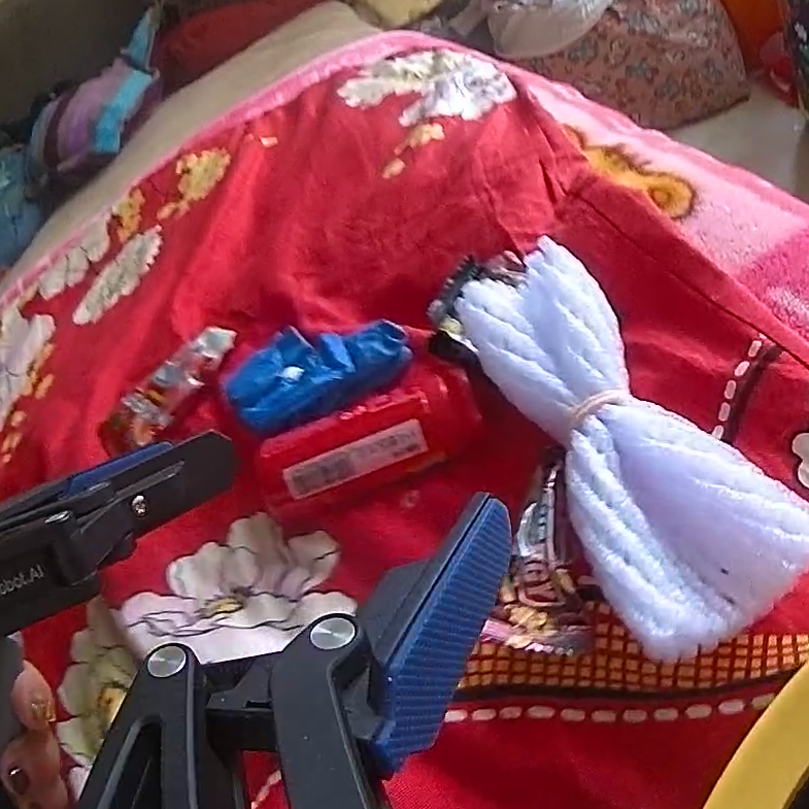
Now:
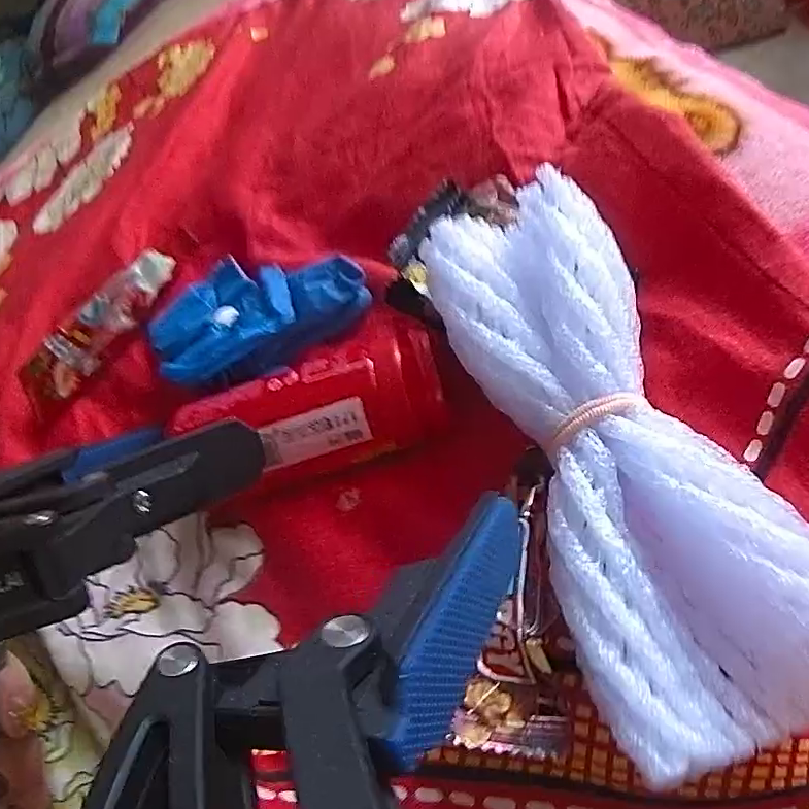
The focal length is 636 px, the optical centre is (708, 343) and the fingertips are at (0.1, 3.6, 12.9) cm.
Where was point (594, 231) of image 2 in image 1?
[584, 282]
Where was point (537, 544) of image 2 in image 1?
[560, 500]
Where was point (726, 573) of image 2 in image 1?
[694, 499]
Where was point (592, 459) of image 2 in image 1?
[595, 434]
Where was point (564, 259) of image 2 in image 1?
[564, 302]
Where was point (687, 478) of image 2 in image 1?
[663, 438]
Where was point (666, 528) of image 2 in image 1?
[650, 475]
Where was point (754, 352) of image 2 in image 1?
[712, 361]
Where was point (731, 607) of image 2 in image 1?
[703, 527]
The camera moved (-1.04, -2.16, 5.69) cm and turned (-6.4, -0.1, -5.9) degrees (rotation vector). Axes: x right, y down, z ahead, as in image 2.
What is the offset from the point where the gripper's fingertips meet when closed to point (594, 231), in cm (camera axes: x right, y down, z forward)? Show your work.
Same point in image 1: (584, 282)
Lens distortion: small
With the camera's turn undone = (584, 282) rotated by (6.4, 0.1, 5.9) degrees = (594, 197)
Disparity in y = 197 − 231 = -34 px
Pixels from centre = 197 − 343 = -146 px
Depth = (focal length × move down − pixels from centre × move ahead) ÷ disparity = (636 × (-2.16) − (-146) × 5.69) ÷ (-34) = (-1373.76 − (-830.74)) ÷ (-34) = -543.02 ÷ (-34) = 16.0 cm
Right of the camera = (x − centre x) × depth ÷ focal length = (594 − 708) × 16.0 ÷ 636 = -2.9 cm
Down from the camera = (y − centre y) × depth ÷ focal length = (231 − 343) × 16.0 ÷ 636 = -2.8 cm
Offset = (right, down, depth) − fingertips = (-2.9, -2.8, 16.0) − (0.1, 3.6, 12.9) = (-3.0, -6.4, 3.1) cm
Between the fingers? no
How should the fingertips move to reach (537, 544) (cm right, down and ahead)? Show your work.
Same point in image 1: (560, 500)
Lens distortion: large, but it has little effect on this depth
With the camera's turn undone = (560, 500) rotated by (6.4, 0.1, 5.9) degrees = (553, 411)
Disparity in y = 411 − 544 = -133 px
Pixels from centre = 411 − 343 = 68 px
Depth = (focal length × move down − pixels from centre × move ahead) ÷ disparity = (636 × (-2.16) − 68 × 5.69) ÷ (-133) = (-1373.76 − 386.92) ÷ (-133) = -1760.68 ÷ (-133) = 13.2 cm
Right of the camera ≈ -3.8 cm
Down from the camera ≈ 4.5 cm
Offset = (right, down, depth) − fingertips = (-3.8, 4.5, 13.2) − (0.1, 3.6, 12.9) = (-3.9, 0.9, 0.3) cm
Between the fingers? maybe
